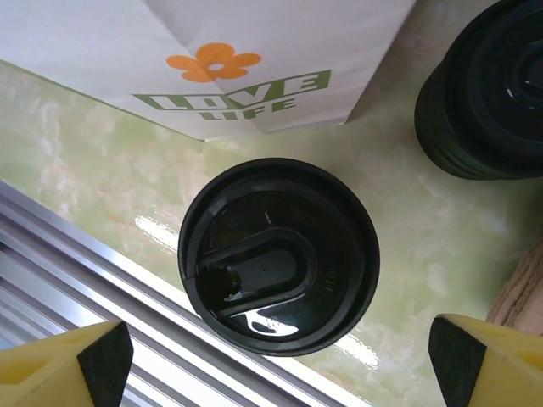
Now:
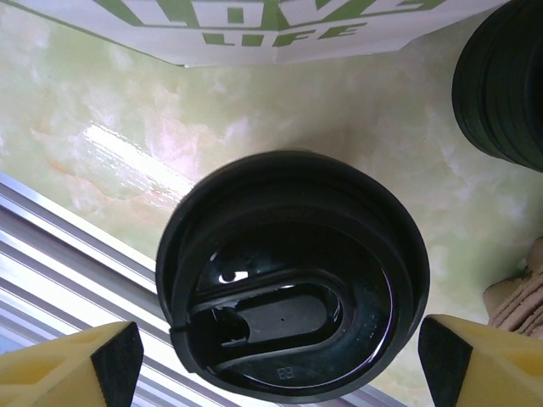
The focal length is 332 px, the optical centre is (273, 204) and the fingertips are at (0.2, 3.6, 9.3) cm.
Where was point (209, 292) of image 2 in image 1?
[213, 251]
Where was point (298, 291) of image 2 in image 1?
[275, 246]
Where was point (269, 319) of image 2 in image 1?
[255, 270]
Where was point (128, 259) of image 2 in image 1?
[165, 298]
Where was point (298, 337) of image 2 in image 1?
[276, 285]
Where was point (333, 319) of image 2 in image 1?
[301, 269]
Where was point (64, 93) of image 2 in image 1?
[122, 161]
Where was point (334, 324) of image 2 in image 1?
[303, 273]
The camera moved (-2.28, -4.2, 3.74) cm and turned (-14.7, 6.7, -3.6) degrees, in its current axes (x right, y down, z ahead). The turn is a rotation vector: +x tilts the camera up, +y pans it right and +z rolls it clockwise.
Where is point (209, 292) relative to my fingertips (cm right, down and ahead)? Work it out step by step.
Match in image 1: (213, 251)
Lens distortion: small
Without the rotation = (213, 251) rotated by (14.7, -6.7, 3.6) degrees = (172, 160)
Shift in y = 160 − 292 = -132 px
Pixels from centre = 160 − 204 = -44 px
Depth = (focal length × move down − pixels from centre × move ahead) ÷ shift = (332 × (-4.2) − (-44) × 3.74) ÷ (-132) = (-1394.4 − (-164.56)) ÷ (-132) = -1229.84 ÷ (-132) = 9.3 cm
Right of the camera = (x − centre x) × depth ÷ focal length = (209 − 273) × 9.3 ÷ 332 = -1.8 cm
Down from the camera = (y − centre y) × depth ÷ focal length = (292 − 204) × 9.3 ÷ 332 = 2.5 cm
From the fingertips = (right, down, depth) − fingertips = (-1.8, 2.5, 9.3) − (0.2, 3.6, 9.3) = (-2.0, -1.1, 0.0) cm
If I closed now, would that point be between the fingertips? maybe
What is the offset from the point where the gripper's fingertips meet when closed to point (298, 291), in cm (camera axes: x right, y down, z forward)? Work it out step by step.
Match in image 1: (275, 246)
Lens distortion: small
Without the rotation = (275, 246) rotated by (14.7, -6.7, 3.6) degrees = (236, 159)
Shift in y = 159 − 291 = -132 px
Pixels from centre = 159 − 204 = -45 px
Depth = (focal length × move down − pixels from centre × move ahead) ÷ shift = (332 × (-4.2) − (-45) × 3.74) ÷ (-132) = (-1394.4 − (-168.3)) ÷ (-132) = -1226.1 ÷ (-132) = 9.3 cm
Right of the camera = (x − centre x) × depth ÷ focal length = (298 − 273) × 9.3 ÷ 332 = 0.7 cm
Down from the camera = (y − centre y) × depth ÷ focal length = (291 − 204) × 9.3 ÷ 332 = 2.4 cm
From the fingertips = (right, down, depth) − fingertips = (0.7, 2.4, 9.3) − (0.2, 3.6, 9.3) = (0.5, -1.2, 0.0) cm
If I closed now, would that point be between the fingertips? maybe
